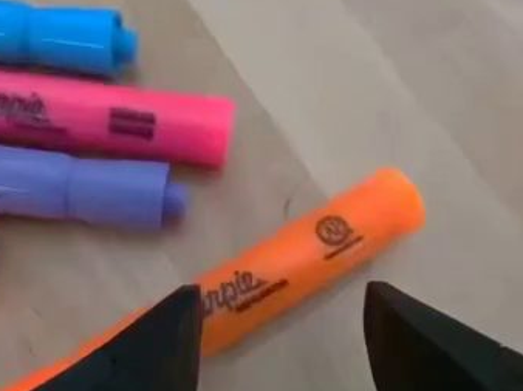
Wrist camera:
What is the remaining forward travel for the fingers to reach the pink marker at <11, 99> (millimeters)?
Roughly 32 millimeters
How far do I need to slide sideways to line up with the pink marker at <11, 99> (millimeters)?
Left 66 millimeters
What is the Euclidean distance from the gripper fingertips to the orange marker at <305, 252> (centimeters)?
Roughly 1.6 centimeters
